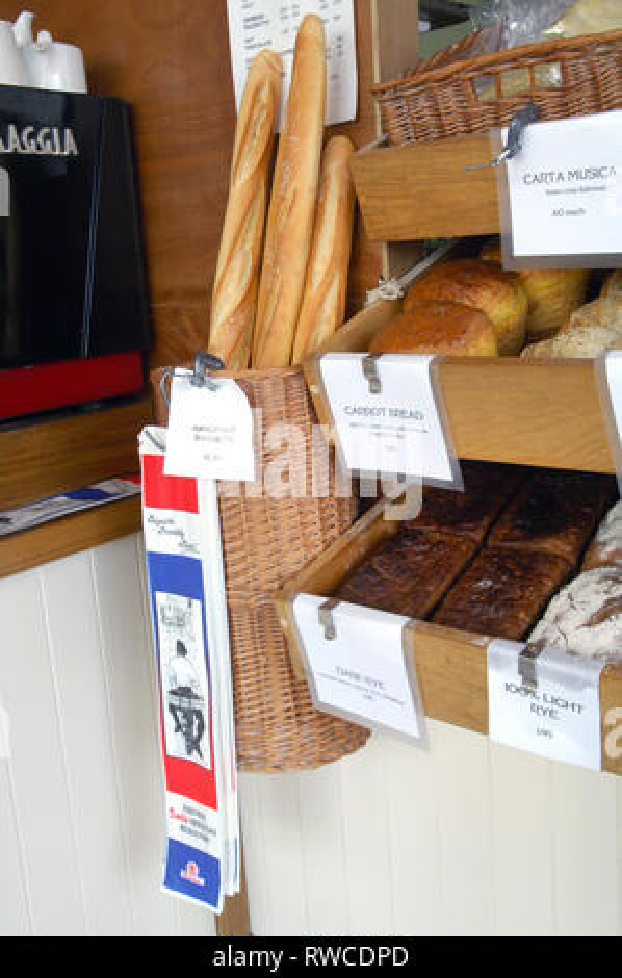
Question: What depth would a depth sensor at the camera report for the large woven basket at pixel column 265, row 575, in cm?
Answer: The camera sees the large woven basket at pixel column 265, row 575 at a depth of 139 cm.

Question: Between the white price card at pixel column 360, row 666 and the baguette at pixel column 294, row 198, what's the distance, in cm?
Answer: Going straight from the white price card at pixel column 360, row 666 to the baguette at pixel column 294, row 198 covers 52 cm.

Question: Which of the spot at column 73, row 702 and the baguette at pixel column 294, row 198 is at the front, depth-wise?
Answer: The spot at column 73, row 702 and the baguette at pixel column 294, row 198 differ in depth, and the closer of them is the baguette at pixel column 294, row 198.

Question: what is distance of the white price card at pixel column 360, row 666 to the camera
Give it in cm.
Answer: The range from the camera to the white price card at pixel column 360, row 666 is 128 cm.

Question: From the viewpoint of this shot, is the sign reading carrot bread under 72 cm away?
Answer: No

